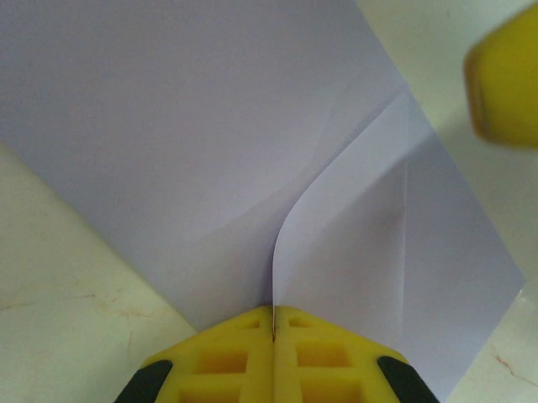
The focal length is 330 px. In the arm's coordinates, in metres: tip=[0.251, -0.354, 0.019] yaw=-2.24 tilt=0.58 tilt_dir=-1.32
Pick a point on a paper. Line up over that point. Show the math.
Paper: at (181, 119)
Where the gripper would land: (272, 321)
Offset right in the picture ≈ -0.025 m
Offset up in the picture ≈ 0.056 m
Picture right, in the arm's axes = (cos(yaw), sin(yaw)) = (cos(-2.24), sin(-2.24)) = (-0.620, -0.784)
Picture up, in the arm's axes = (-sin(yaw), cos(yaw)) = (0.784, -0.620)
Move = offset right × picture right + offset up × picture up = -0.025 × (-0.620, -0.784) + 0.056 × (0.784, -0.620) = (0.059, -0.015) m
Goal = tip + move = (0.251, -0.354) + (0.059, -0.015) = (0.310, -0.369) m
Length of the move = √(0.059² + (-0.015)²) = 0.061 m
Already lined up (within 0.02 m)? 0.061 ≥ 0.02, so no
